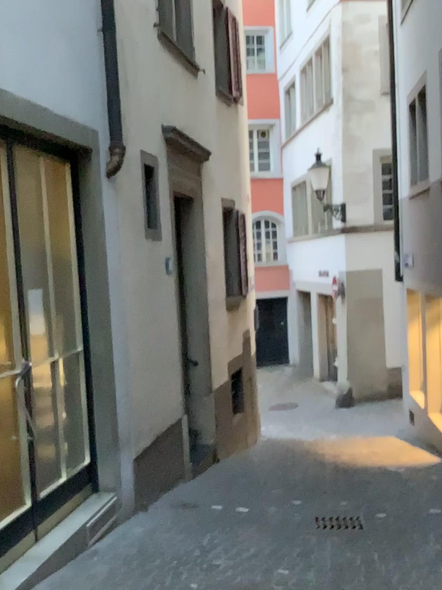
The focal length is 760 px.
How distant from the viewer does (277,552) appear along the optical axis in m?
4.86

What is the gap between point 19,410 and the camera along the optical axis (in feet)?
14.9

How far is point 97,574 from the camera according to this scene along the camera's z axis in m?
4.36

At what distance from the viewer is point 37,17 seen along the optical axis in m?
4.64

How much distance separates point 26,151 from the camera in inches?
187

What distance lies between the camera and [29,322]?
469cm
